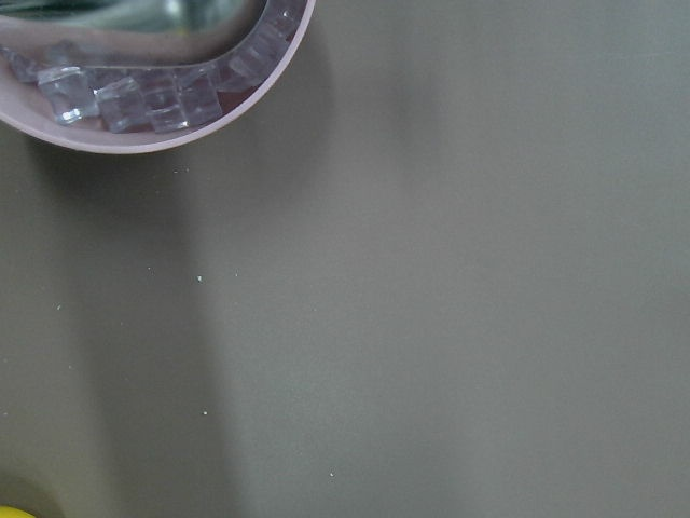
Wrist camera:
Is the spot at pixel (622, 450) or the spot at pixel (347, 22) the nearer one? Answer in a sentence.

Of the spot at pixel (347, 22) and the spot at pixel (622, 450), the one nearer the lens is the spot at pixel (347, 22).

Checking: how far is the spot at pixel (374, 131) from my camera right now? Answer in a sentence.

The camera sees the spot at pixel (374, 131) at a depth of 34.6 centimetres.

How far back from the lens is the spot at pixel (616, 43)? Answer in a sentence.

The spot at pixel (616, 43) lies at roughly 35.0 centimetres from the camera.

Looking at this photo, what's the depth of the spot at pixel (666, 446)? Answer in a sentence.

The distance from the camera to the spot at pixel (666, 446) is 39.6 centimetres.

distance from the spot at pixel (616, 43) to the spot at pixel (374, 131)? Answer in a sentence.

Taking depth into account, the spot at pixel (616, 43) and the spot at pixel (374, 131) are 18.2 centimetres apart.

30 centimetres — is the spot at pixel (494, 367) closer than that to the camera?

No

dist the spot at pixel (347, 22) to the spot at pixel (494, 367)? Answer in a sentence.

Going straight from the spot at pixel (347, 22) to the spot at pixel (494, 367) covers 26.8 centimetres.

